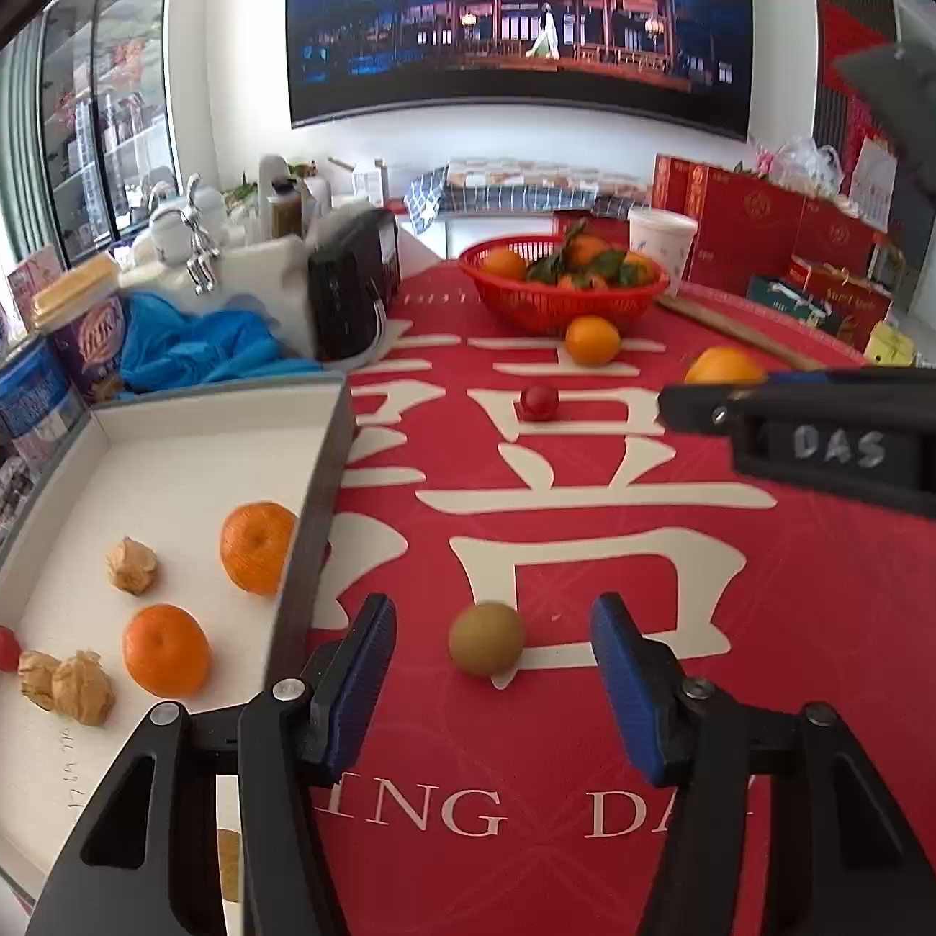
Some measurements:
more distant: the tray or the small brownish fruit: tray
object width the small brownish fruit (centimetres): 2.6
